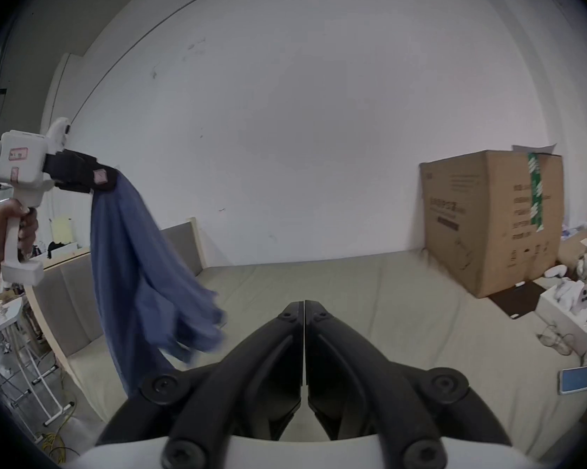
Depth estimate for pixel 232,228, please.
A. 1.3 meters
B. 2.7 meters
A
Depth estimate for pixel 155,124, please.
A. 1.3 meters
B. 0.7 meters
A
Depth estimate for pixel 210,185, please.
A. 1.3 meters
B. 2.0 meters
A
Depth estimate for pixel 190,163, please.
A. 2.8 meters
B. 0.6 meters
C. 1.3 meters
C
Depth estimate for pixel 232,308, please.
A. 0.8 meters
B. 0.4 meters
A
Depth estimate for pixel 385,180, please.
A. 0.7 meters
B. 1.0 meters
B
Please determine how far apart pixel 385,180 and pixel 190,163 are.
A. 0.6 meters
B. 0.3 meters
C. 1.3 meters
C
